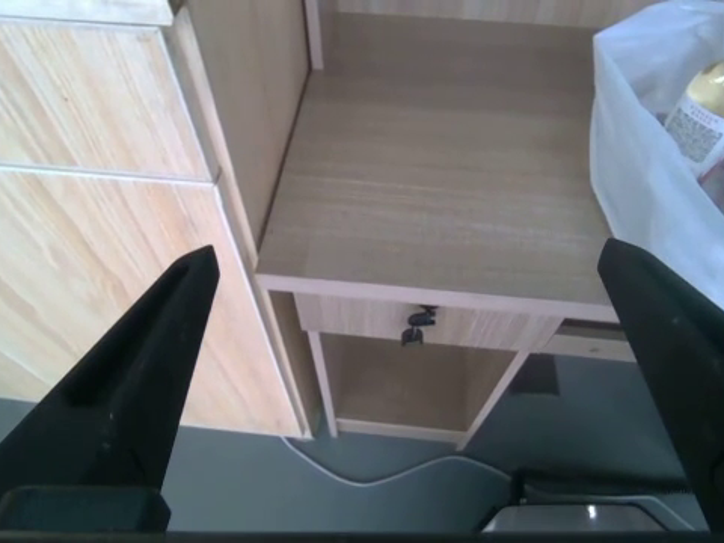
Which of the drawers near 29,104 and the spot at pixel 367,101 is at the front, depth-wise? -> drawers near 29,104
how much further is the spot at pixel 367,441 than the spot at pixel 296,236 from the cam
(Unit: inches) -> 22.1
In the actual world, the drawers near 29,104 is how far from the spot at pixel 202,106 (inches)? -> 4.7
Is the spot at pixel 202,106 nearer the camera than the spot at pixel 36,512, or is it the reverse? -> spot at pixel 36,512
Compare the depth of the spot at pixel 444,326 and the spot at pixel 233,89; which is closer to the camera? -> spot at pixel 233,89
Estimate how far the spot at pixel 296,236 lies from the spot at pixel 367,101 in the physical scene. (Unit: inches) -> 8.4
